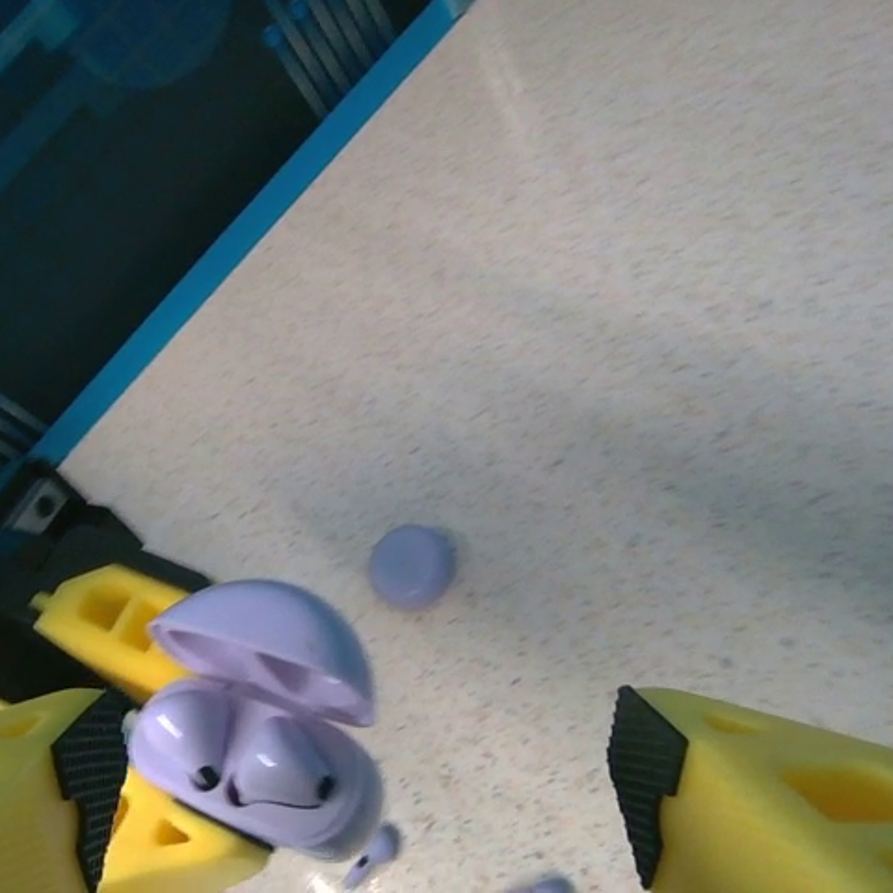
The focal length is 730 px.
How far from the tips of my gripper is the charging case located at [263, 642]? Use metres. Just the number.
0.037
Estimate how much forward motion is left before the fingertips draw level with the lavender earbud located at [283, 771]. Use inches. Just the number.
0.6
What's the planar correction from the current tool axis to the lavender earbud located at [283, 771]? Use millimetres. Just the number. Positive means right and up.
[-13, -28]
